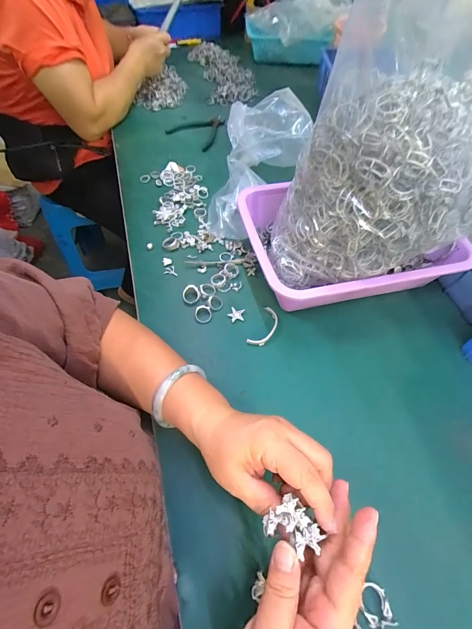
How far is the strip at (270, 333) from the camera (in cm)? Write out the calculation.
Edges: (271, 308), (250, 345)
True size ≈ 5.9 cm
Apparent size = √((271 - 250)² + (345 - 308)²) = 43 px
Focal length ≈ 300 px
Depth = focal length · true size / apparent size = 300 · 5.9 / 43 = 41.2 cm
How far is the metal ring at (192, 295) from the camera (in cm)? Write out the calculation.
Edges: (190, 284), (190, 305)
True size ≈ 3.1 cm
Apparent size = 305 - 284 = 21 px
Depth = focal length · true size / apparent size = 300 · 3.1 / 21 = 44.3 cm
